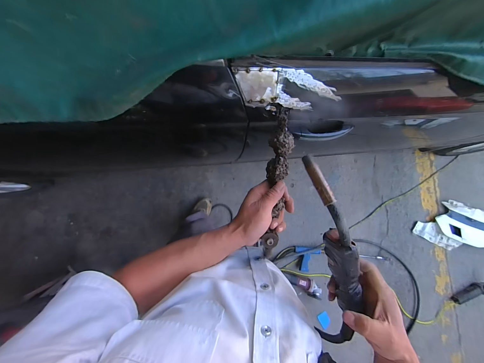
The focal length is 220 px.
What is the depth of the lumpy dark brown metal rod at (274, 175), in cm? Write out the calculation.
Edge pixels: (285, 107), (269, 256)
Actual span: about 26.3 cm
Span in the image = sqrt((285 - 269)^2 + (256 - 107)^2) = 150 px
Distance = focal length * actual span / span in the image = 220 * 26.3 / 150 = 38.6 cm
